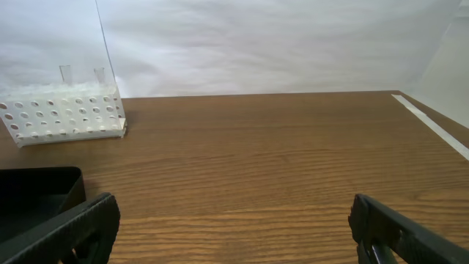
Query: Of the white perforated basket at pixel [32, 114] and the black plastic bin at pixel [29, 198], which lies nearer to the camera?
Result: the black plastic bin
